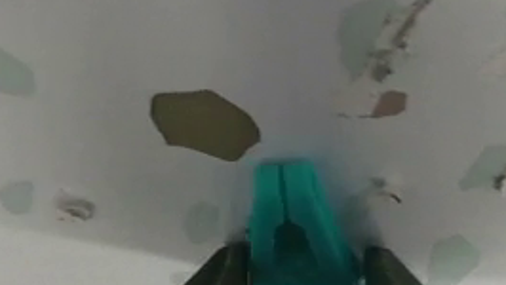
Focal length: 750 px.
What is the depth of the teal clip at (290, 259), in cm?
14.1
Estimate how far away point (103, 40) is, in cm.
11.8
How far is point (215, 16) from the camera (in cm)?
11.4
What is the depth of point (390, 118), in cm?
12.6
